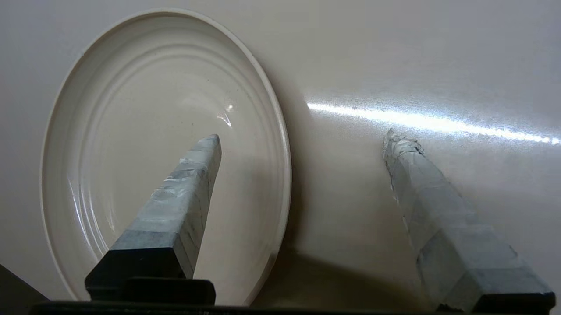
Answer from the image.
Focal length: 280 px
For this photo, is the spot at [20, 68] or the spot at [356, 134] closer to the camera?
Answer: The spot at [356, 134]
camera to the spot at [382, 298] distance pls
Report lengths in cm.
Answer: 14.2 centimetres
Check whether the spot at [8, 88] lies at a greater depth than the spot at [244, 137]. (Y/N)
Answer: Y
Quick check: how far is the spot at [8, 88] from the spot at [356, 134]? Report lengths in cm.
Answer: 30.9 centimetres
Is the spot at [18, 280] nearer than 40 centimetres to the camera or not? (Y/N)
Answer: Y
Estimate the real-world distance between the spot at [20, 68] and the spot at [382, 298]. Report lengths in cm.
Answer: 33.5 centimetres
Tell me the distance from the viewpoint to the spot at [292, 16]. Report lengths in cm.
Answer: 15.9 centimetres
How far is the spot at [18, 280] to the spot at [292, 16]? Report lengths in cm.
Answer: 31.8 centimetres
